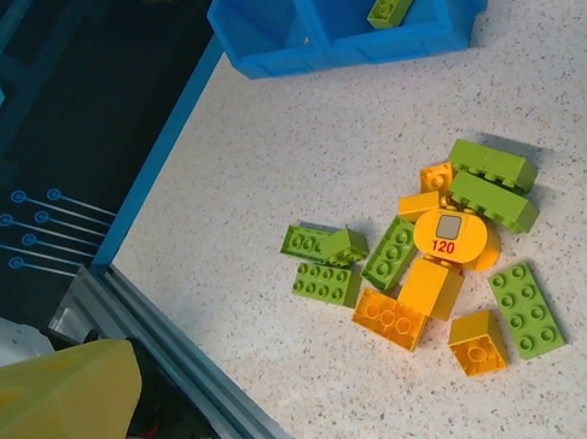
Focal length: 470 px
<question>Sharing only one half of the picture, right or left, which half would mostly show the green lego seen at (536, 335)?</question>
<answer>Right</answer>
<question>If this image were mirrored top-to-bottom, would the small green brick seen at (497, 203) then be to the right or left of the orange lego seen at (383, 315)?</question>
<answer>Right</answer>
<question>Excluding the object nearer the left edge of the view, which one remains, the orange lego seen at (383, 315) or the green lego seen at (536, 335)?</question>
<answer>The green lego</answer>
<question>If y counts upward from the bottom of the image, does max(y of the small green brick seen at (497, 203), y of the green lego seen at (536, 335)) equal the y of the small green brick seen at (497, 203)?</question>
<answer>Yes</answer>
<question>Between saying the small green brick seen at (497, 203) is on the photo's right and saying it is on the photo's left, which is accurate, the second or the first?</question>
<answer>The first</answer>
